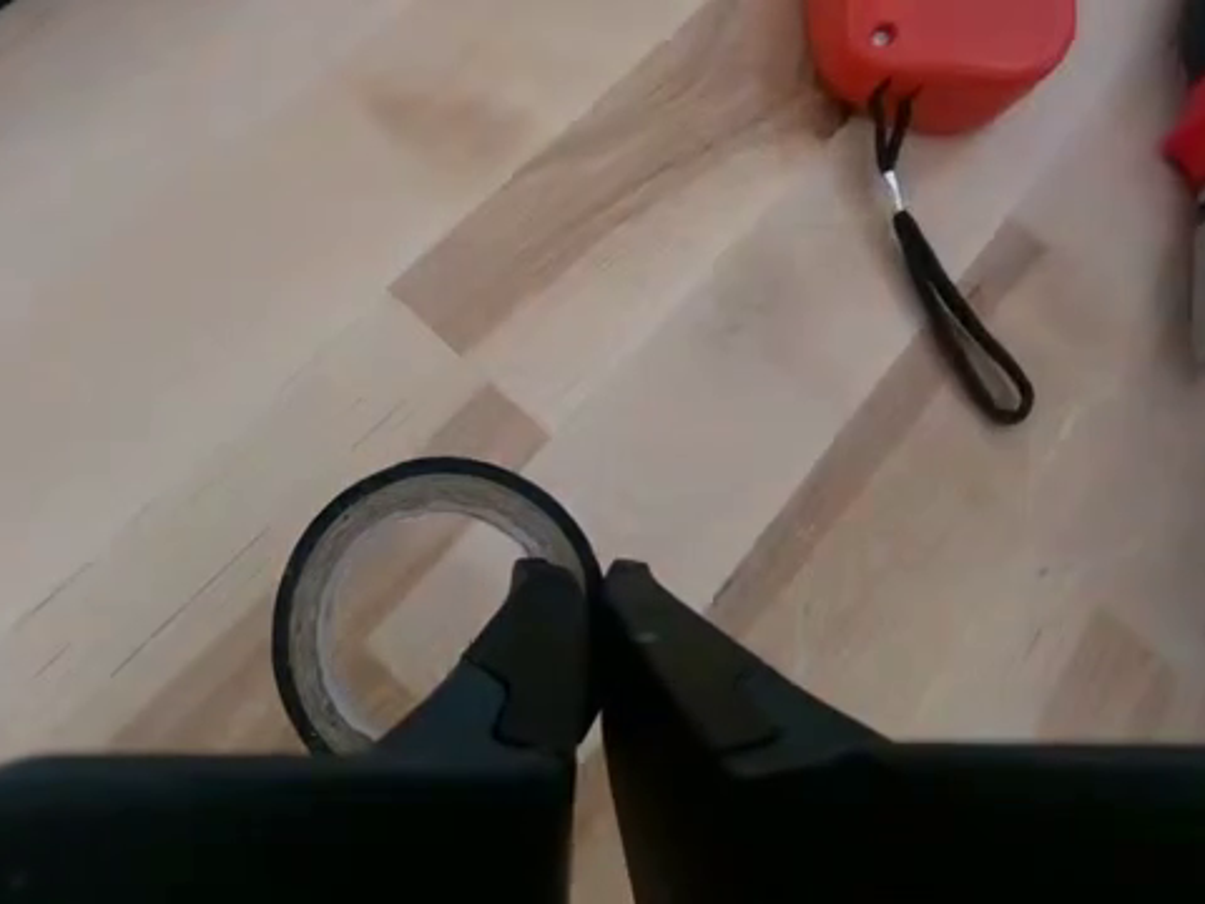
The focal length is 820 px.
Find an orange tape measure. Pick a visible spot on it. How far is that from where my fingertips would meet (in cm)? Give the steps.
Where the fingertips would meet: at (594, 603), depth ≈ 11.0 cm
Orange tape measure: at (967, 51), depth ≈ 19.0 cm
Ahead = object depth - fingertip depth = 19.0 - 11.0 = 8.0 cm
Right of the fingertips ≈ 9.6 cm
Down from the fingertips ≈ -11.6 cm
Distance = √(ahead² + right² + down²) = √(8.0² + 9.6² + (-11.6)²) = 17.1 cm
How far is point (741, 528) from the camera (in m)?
0.168
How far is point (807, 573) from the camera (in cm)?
16.8
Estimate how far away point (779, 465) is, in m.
0.174
